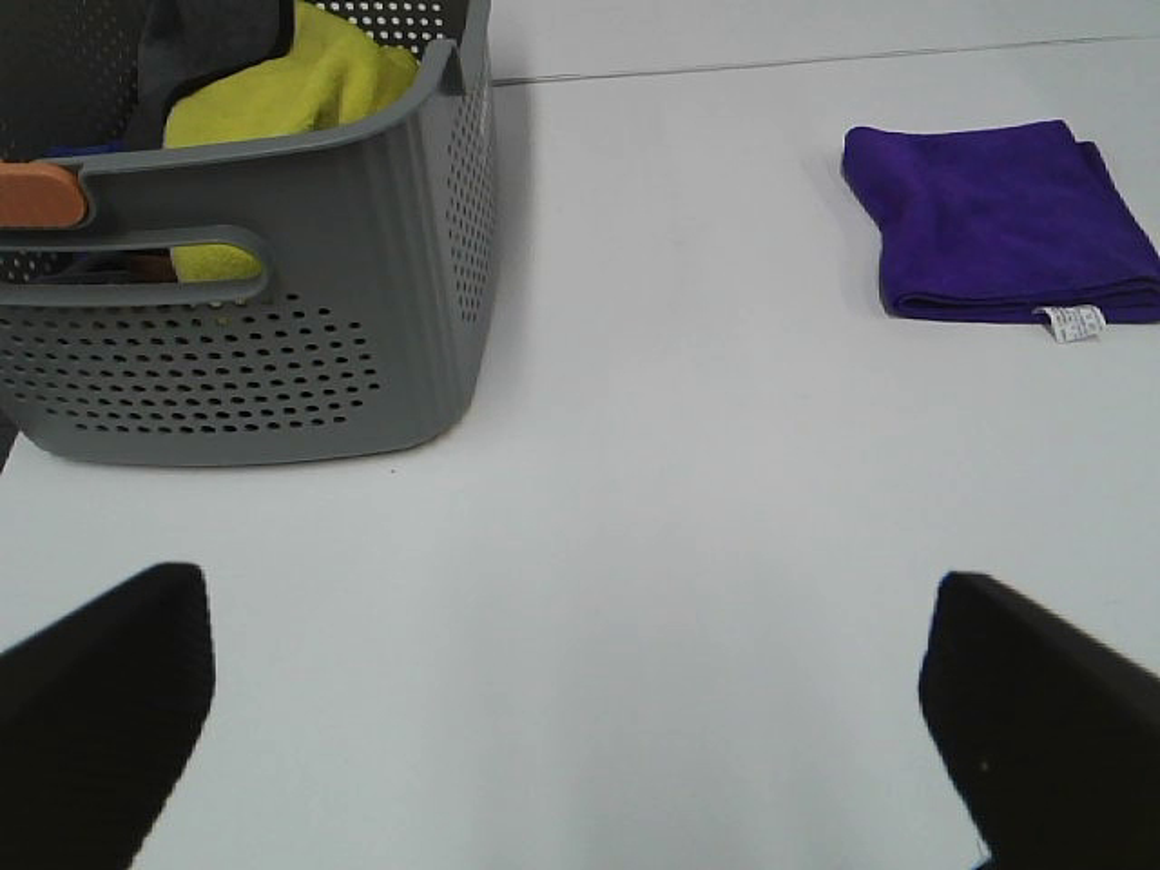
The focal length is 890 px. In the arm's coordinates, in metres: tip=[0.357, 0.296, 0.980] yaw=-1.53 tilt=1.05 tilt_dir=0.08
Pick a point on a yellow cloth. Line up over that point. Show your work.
Yellow cloth: pixel (299, 82)
Where the gripper would land: below the image
Offset right in the image ≈ -0.134 m
Offset up in the image ≈ 0.331 m
Image right, in the arm's axes = (cos(yaw), sin(yaw)) = (cos(-1.53), sin(-1.53)) = (0.041, -0.999)
Image up, in the arm's axes = (-sin(yaw), cos(yaw)) = (0.999, 0.041)
Move = offset right · image right + offset up · image up = -0.134 · (0.041, -0.999) + 0.331 · (0.999, 0.041) = (0.325, 0.147) m
Goal = tip + move = (0.357, 0.296) + (0.325, 0.147) = (0.682, 0.443) m
Length of the move = √(0.325² + 0.147²) = 0.357 m
Lined up before the move (within 0.02 m)? 0.357 ≥ 0.02, so no
